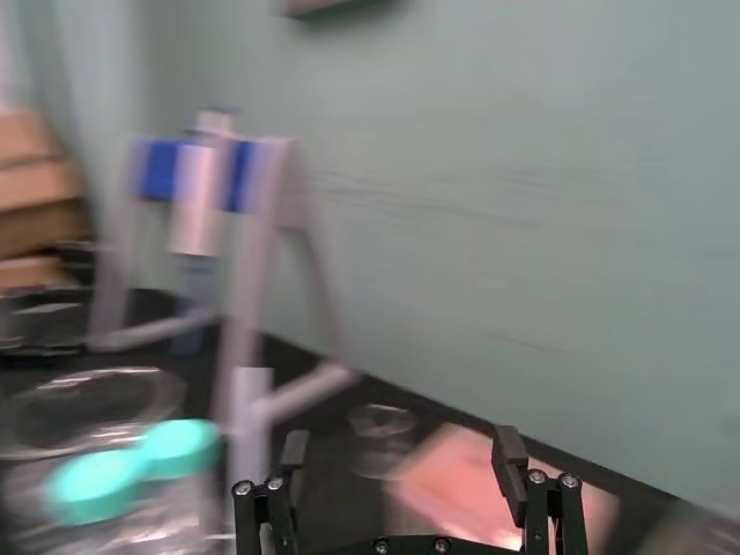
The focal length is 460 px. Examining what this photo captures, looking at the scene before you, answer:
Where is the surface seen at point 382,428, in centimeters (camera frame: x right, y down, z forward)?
(0.6, 11.7, 36.9)

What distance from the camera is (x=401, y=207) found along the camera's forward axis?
782 millimetres

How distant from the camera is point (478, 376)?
0.769m

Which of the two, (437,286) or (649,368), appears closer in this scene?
(649,368)

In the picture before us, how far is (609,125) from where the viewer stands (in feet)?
1.829

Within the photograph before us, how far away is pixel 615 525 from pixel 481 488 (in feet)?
0.390

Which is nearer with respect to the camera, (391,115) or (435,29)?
(435,29)

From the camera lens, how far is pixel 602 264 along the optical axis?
1.967 feet

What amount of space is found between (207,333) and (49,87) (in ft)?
5.189

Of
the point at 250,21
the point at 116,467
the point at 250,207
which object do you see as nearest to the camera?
the point at 116,467

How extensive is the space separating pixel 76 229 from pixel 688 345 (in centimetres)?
190.8

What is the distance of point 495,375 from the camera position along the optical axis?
0.747m

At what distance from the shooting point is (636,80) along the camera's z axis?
529 mm

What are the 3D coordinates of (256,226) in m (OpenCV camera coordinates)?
(-0.104, -0.052, 0.398)

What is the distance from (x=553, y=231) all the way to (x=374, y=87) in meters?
0.381

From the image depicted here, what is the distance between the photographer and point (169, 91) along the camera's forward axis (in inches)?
45.38

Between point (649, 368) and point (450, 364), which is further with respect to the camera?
point (450, 364)

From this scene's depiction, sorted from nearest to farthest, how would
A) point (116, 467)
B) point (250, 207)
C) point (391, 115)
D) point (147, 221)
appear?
point (116, 467), point (250, 207), point (391, 115), point (147, 221)

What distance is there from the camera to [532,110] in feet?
2.004

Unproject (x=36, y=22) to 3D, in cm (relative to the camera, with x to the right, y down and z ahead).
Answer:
(-118.0, -91.6, 157.9)

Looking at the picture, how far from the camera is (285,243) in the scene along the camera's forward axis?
3.280 ft

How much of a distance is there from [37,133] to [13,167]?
0.481 ft

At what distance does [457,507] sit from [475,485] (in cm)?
2.5
